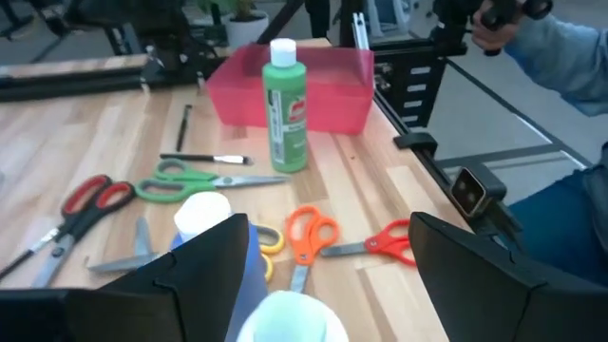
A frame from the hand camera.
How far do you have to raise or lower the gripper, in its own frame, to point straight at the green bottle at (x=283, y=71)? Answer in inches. Up: 1.8 in
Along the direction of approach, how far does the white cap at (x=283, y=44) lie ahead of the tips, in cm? 26.1 cm
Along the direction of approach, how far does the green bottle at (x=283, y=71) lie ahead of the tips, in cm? 25.7 cm
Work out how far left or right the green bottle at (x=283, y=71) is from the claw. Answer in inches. Left: 1.4 in
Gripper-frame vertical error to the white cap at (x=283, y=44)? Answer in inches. Up: 2.9 in
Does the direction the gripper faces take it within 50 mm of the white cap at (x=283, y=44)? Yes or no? No
